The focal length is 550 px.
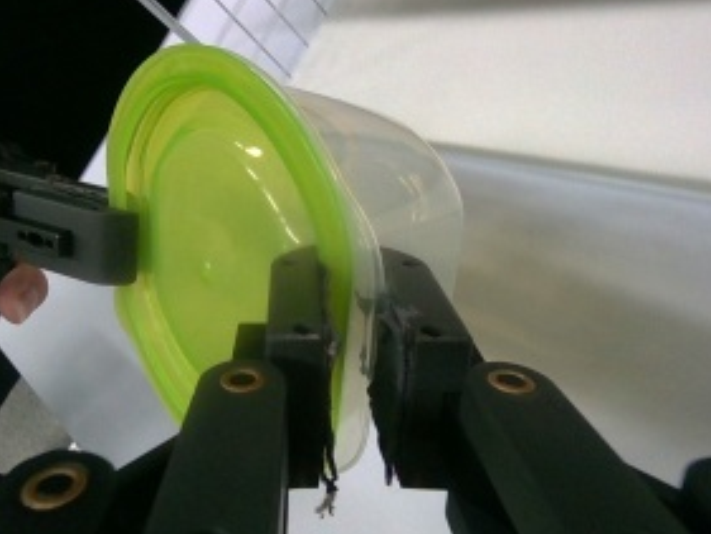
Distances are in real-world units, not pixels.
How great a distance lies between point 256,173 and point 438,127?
0.179 meters

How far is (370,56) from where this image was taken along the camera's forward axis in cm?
32.4

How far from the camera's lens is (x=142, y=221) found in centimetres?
16.2

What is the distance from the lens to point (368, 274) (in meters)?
0.096

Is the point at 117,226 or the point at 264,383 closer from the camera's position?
the point at 264,383

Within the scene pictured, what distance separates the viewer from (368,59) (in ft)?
1.063

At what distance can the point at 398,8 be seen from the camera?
0.328 metres

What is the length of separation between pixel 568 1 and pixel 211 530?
286 mm

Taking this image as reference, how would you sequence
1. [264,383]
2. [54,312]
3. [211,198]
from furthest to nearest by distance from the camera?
[54,312] → [211,198] → [264,383]

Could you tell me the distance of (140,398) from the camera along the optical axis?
1.088 ft

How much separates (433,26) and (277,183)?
23.1 cm

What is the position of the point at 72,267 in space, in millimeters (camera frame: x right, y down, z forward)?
(-89, 0, 163)

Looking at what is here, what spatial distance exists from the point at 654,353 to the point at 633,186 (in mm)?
68

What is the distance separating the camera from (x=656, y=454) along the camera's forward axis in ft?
0.635

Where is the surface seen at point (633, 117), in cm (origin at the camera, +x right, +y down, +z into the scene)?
(10.8, -5.8, 22.9)

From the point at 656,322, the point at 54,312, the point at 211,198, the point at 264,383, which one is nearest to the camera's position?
the point at 264,383

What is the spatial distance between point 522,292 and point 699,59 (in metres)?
0.109

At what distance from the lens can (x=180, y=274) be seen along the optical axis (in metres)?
0.157

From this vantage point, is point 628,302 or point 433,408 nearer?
point 433,408

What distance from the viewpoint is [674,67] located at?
0.229 meters

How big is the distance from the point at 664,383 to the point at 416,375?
0.526 ft

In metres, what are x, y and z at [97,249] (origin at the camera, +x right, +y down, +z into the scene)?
(-0.079, -0.005, 0.161)

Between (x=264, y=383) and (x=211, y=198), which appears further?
(x=211, y=198)
